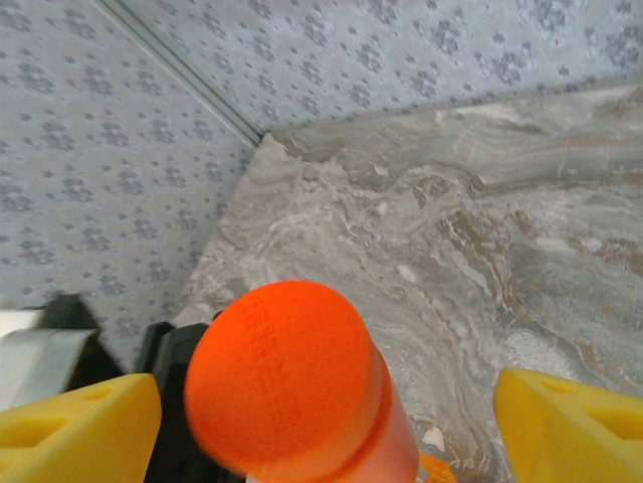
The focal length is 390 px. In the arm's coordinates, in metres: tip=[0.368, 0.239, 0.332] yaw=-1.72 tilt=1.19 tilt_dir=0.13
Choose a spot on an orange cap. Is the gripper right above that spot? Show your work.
Orange cap: at (281, 372)
Where the gripper would land: (327, 390)
Offset right in the picture ≈ -0.010 m
Offset up in the picture ≈ 0.006 m
Picture right, in the arm's axes = (cos(yaw), sin(yaw)) = (cos(-1.72), sin(-1.72)) = (-0.149, -0.989)
Picture up, in the arm's axes = (-sin(yaw), cos(yaw)) = (0.989, -0.149)
Move = offset right × picture right + offset up × picture up = -0.010 × (-0.149, -0.989) + 0.006 × (0.989, -0.149) = (0.007, 0.009) m
Goal = tip + move = (0.368, 0.239) + (0.007, 0.009) = (0.375, 0.248) m
Length of the move = √(0.007² + 0.009²) = 0.011 m
Lined up (within 0.02 m)? 0.011 < 0.02, so yes
